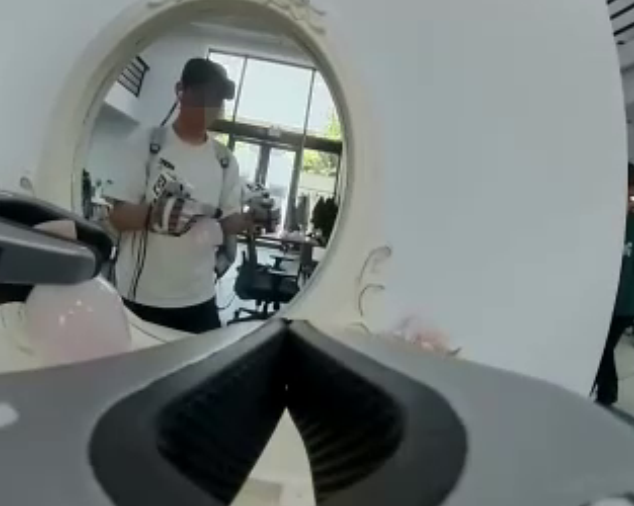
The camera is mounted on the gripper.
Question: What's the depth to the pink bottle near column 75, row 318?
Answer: 162 millimetres

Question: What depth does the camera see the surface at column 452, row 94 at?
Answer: 464 millimetres

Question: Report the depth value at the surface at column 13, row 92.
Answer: 326 millimetres

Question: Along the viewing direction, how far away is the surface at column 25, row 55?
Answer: 315 millimetres

